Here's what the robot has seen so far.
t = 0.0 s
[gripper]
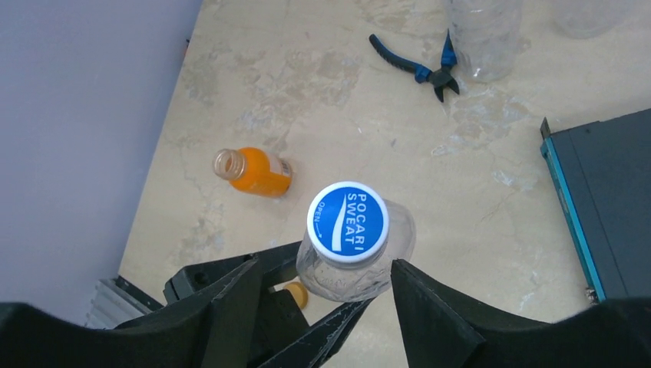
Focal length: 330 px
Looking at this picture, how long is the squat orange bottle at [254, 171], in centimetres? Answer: ~11.7 cm.
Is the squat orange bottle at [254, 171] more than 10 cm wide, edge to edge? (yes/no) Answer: No.
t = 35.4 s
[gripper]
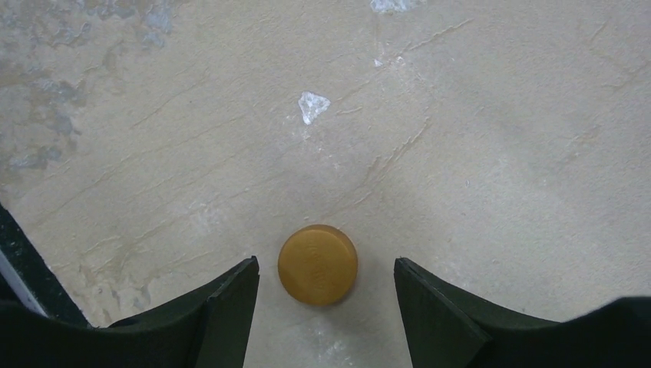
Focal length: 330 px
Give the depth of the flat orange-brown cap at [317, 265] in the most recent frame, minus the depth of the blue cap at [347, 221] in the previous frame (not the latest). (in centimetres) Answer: 4.6 cm.
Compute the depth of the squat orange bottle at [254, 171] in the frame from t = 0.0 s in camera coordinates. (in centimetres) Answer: ~43.5 cm.
